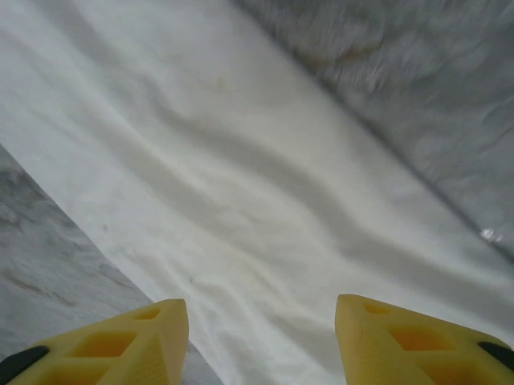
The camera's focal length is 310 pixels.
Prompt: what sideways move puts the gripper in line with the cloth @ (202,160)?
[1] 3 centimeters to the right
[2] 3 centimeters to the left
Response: [2]

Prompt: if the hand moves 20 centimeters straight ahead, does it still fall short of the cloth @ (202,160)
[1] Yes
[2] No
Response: [2]

